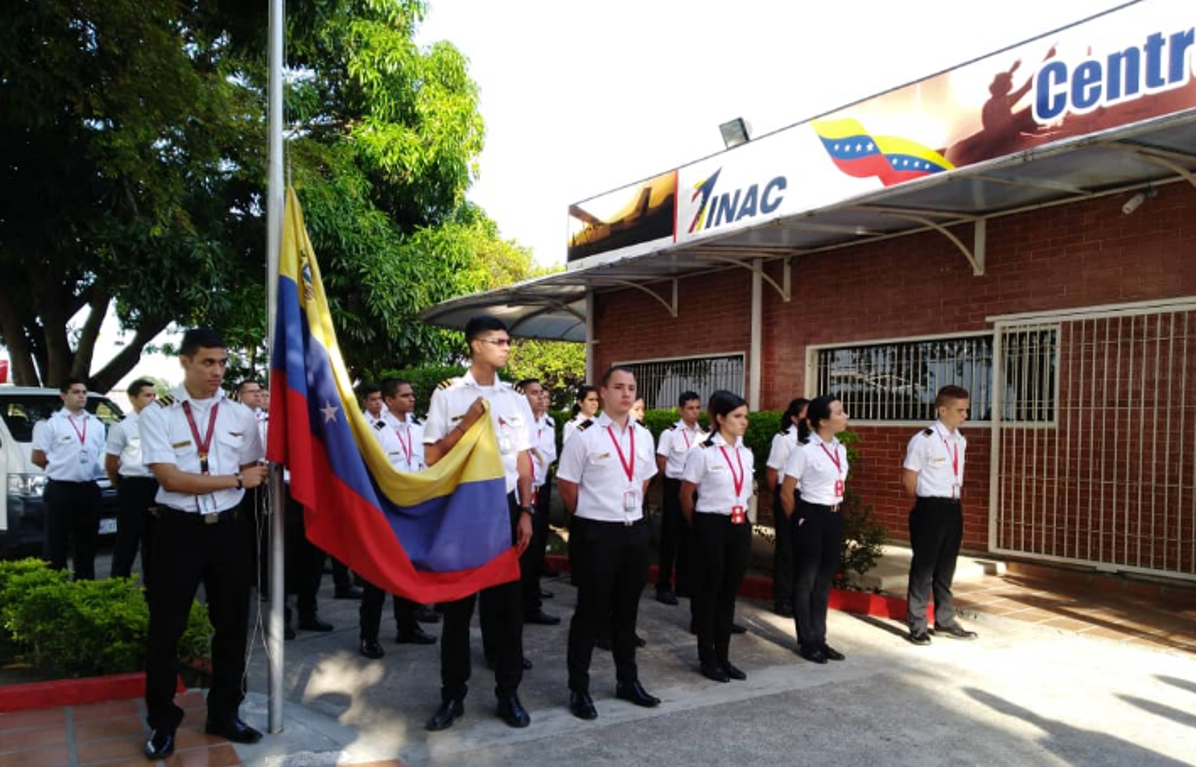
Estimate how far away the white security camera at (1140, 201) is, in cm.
793.8
